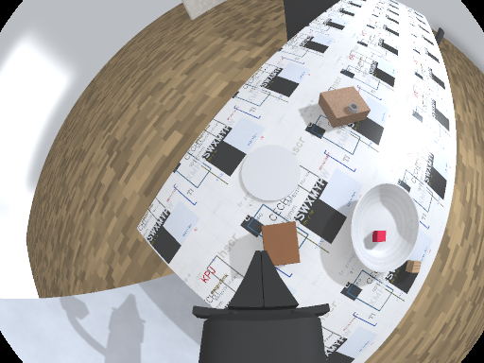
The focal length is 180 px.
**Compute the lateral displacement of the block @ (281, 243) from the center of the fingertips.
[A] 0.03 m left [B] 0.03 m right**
B

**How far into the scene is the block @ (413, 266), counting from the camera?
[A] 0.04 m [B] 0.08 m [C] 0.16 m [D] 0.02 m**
C

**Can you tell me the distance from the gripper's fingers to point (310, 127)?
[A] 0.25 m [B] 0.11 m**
A

